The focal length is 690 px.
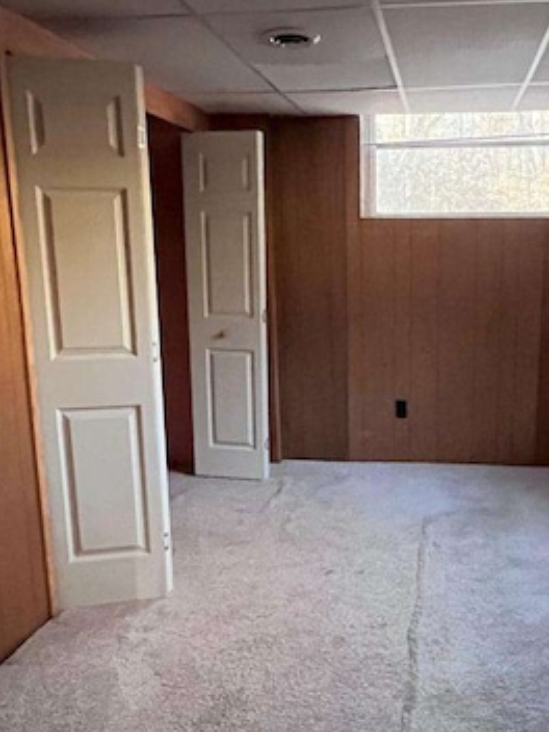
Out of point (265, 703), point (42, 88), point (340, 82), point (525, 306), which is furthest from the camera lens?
point (525, 306)

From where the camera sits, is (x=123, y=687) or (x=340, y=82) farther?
(x=340, y=82)

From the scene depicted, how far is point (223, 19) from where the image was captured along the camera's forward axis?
2.64 m

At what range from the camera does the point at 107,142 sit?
2.68m

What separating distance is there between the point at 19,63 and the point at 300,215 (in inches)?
90.3

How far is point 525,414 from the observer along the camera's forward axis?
444 cm

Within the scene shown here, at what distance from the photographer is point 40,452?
9.05ft

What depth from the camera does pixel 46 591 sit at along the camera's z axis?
9.29 ft

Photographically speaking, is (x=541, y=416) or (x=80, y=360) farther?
(x=541, y=416)

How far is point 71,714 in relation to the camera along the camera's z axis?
2224 mm

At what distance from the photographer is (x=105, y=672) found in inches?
95.6

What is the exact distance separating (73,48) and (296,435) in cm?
272

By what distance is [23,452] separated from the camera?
8.81ft

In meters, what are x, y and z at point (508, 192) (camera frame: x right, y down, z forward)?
(1.55, -1.12, 4.39)

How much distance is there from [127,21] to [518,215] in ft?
8.69

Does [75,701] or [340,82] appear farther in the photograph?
[340,82]

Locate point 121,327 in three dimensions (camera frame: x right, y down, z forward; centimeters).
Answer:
(-56, -14, 280)

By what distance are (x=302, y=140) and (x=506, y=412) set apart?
223cm

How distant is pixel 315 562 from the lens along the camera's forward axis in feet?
10.4

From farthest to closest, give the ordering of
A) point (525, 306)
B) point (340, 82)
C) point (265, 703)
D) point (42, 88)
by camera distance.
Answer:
point (525, 306) → point (340, 82) → point (42, 88) → point (265, 703)

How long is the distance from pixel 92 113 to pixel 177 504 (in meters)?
2.24

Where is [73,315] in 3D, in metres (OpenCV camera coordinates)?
(-0.73, -0.18, 2.77)

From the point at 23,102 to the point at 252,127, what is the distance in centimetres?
217
